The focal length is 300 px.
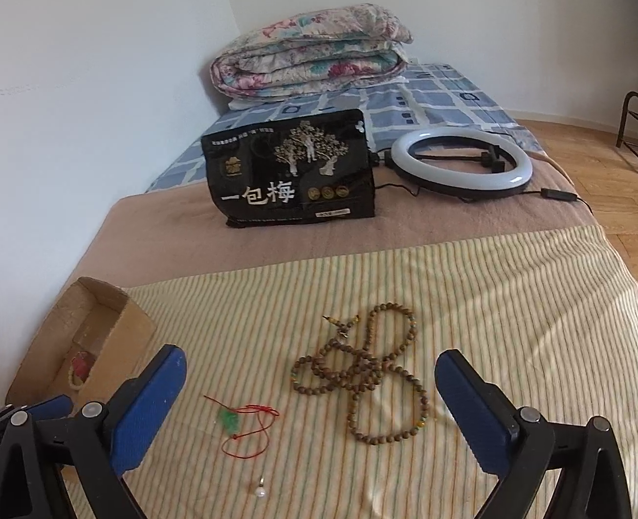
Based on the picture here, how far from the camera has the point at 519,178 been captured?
0.366 metres

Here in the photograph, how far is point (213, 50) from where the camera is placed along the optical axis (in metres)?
0.999

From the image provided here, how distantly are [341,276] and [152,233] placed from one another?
1.259 feet

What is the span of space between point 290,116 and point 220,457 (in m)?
0.879

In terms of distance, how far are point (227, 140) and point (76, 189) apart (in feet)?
1.446

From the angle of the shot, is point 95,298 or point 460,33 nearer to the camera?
point 95,298

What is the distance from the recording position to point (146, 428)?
0.232 feet

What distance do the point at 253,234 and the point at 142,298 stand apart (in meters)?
0.196

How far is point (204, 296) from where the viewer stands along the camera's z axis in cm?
36.8

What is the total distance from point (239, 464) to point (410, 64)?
159.1cm

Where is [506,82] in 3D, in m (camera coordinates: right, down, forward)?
(1.008, -0.936, 1.163)

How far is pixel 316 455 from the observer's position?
0.696 ft

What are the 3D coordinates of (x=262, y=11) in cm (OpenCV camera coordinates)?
(-26.8, -123.5, 110.1)

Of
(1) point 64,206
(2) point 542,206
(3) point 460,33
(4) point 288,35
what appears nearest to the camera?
(2) point 542,206

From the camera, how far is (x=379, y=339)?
10.93 inches

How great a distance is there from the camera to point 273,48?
869 mm

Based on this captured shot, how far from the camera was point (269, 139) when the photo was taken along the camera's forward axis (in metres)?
0.376

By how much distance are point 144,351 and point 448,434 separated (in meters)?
0.345

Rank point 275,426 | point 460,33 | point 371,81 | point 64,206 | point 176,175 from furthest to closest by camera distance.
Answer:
point 460,33
point 371,81
point 176,175
point 64,206
point 275,426

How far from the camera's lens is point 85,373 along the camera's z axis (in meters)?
0.245

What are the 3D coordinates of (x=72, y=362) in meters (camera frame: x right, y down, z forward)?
(-0.287, 0.122, 0.249)

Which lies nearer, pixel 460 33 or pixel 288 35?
pixel 288 35

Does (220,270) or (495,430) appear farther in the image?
(220,270)
